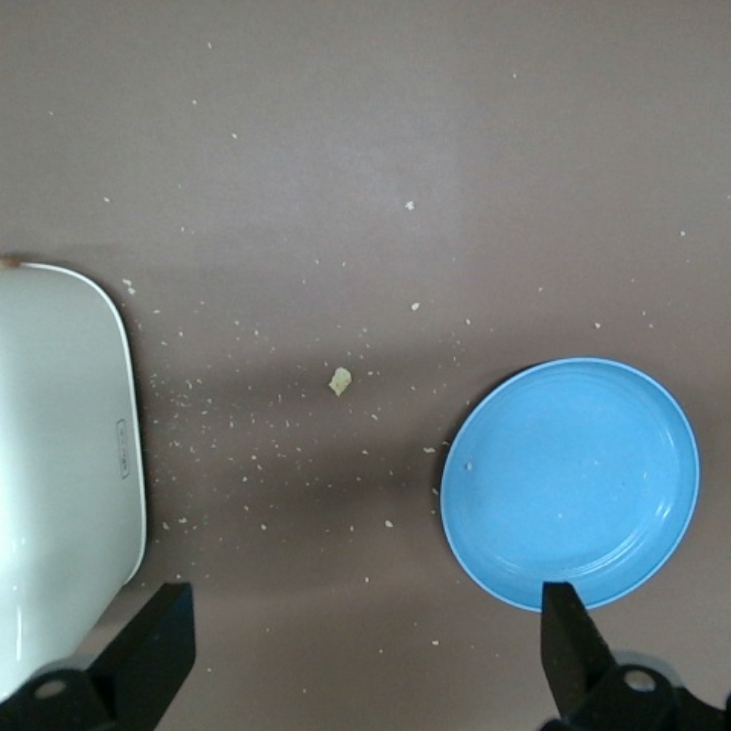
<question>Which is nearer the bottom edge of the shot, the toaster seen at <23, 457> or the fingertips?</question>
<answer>The fingertips are closer to the bottom edge than the toaster seen at <23, 457>.</answer>
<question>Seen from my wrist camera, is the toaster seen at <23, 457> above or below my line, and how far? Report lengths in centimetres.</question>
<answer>Move 1.5 centimetres up.</answer>
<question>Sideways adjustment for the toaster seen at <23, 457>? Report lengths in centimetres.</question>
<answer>Estimate: 16.3 centimetres to the left.</answer>
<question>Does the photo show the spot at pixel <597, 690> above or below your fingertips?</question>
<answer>The spot at pixel <597, 690> appears below the fingertips in the photo.</answer>
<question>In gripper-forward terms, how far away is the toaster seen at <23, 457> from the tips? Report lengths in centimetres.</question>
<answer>10.0 centimetres more.</answer>
